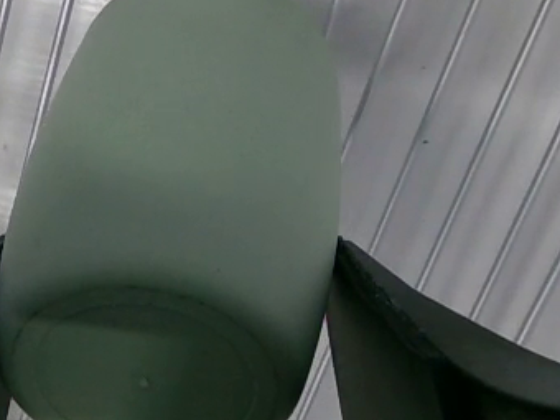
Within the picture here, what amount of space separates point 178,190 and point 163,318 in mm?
20

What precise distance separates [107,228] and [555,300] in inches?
10.83

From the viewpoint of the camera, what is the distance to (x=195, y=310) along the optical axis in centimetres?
9.8

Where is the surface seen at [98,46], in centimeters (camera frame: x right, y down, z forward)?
(-3.8, -3.4, 12.9)

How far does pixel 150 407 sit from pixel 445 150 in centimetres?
21.7

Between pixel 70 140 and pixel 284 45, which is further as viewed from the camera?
pixel 284 45

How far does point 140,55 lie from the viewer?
0.125m

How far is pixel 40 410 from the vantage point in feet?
0.374

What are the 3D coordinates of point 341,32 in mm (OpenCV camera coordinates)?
(26, -77, 280)

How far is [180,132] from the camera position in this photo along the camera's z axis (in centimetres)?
10.9

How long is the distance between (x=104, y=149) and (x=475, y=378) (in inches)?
2.60

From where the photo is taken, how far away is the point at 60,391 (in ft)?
0.362

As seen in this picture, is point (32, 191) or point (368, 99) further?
point (368, 99)

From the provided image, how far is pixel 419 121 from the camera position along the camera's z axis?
11.54 inches

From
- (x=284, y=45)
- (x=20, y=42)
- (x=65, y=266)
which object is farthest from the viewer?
(x=20, y=42)

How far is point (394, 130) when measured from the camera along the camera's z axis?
294mm

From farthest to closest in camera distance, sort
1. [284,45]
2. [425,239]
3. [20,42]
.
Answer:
[425,239], [20,42], [284,45]

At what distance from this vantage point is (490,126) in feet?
0.960

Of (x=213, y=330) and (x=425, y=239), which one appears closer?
(x=213, y=330)

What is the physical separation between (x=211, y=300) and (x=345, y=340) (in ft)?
0.150

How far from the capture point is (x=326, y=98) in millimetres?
139

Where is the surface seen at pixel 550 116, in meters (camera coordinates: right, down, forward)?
(0.117, -0.041, 0.294)
